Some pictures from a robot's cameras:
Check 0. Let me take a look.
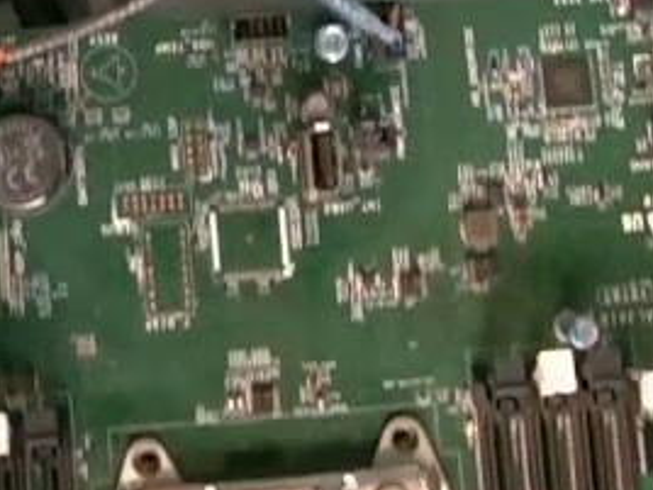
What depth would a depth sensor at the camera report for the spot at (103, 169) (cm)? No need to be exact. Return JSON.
{"estimate_cm": 21}
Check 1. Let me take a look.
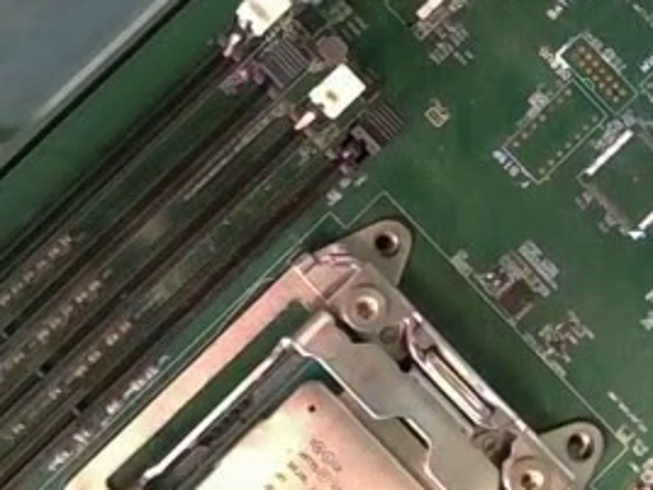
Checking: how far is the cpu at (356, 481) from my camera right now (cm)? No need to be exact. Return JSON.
{"estimate_cm": 19}
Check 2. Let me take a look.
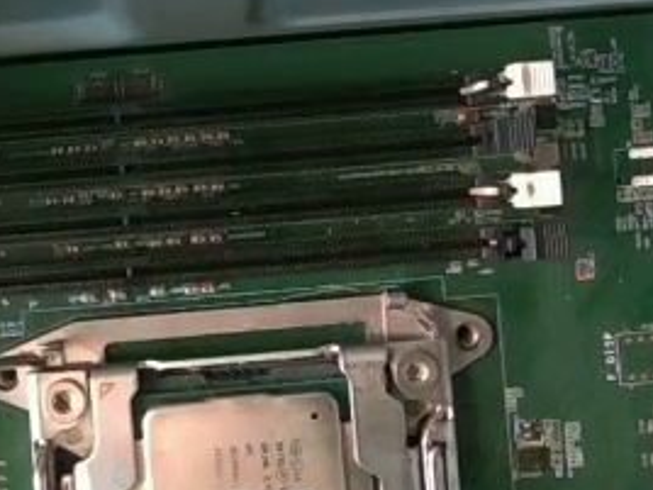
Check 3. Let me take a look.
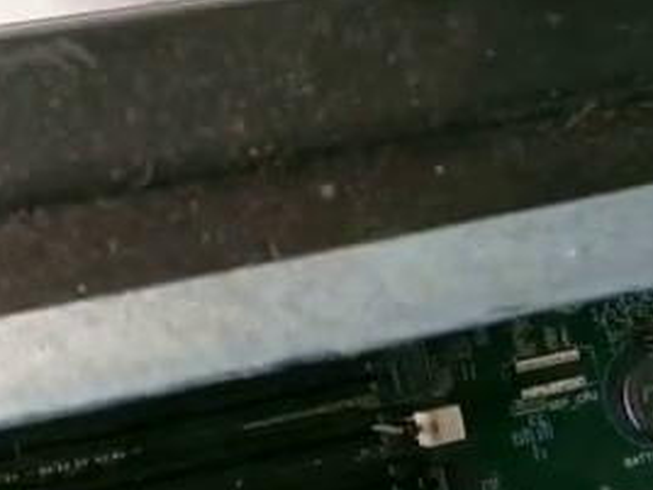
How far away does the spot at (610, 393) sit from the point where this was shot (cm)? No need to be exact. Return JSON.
{"estimate_cm": 21}
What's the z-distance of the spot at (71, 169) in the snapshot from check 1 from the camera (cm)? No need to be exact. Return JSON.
{"estimate_cm": 19}
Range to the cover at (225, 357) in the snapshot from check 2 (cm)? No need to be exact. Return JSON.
{"estimate_cm": 19}
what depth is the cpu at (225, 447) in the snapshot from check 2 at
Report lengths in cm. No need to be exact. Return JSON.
{"estimate_cm": 19}
